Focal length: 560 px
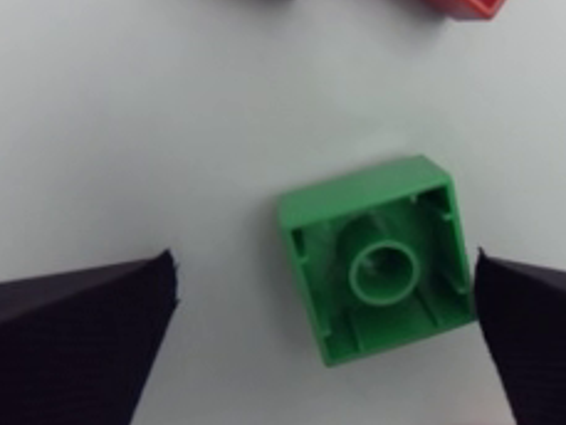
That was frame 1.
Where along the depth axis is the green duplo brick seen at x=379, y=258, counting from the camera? About 4.3 inches
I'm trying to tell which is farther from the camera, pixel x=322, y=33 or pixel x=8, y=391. Pixel x=322, y=33
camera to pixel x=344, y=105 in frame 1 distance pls About 4.5 inches
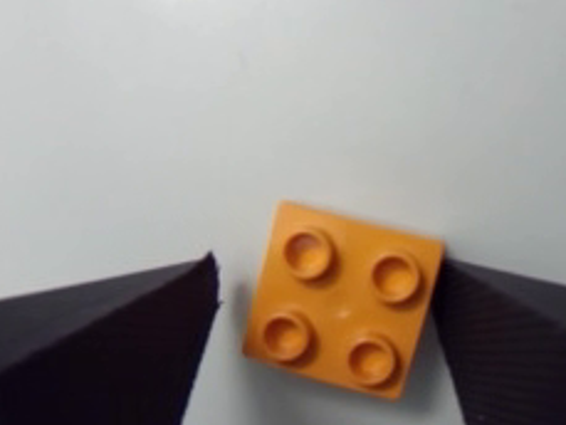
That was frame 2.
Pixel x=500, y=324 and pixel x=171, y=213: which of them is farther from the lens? Pixel x=171, y=213
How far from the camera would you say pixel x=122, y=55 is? About 5.1 inches
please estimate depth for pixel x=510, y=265 About 4.4 inches
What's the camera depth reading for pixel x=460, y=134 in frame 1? About 4.6 inches
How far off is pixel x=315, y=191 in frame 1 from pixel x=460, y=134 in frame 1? About 1.4 inches
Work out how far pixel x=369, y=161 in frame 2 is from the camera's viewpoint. About 4.6 inches
